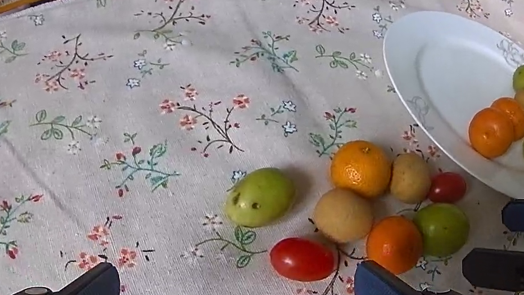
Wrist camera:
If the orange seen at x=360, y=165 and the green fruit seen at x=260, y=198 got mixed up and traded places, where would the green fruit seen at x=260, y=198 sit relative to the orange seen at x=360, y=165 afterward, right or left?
right

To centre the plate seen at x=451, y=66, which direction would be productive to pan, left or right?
right

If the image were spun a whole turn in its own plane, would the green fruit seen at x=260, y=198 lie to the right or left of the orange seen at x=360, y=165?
left

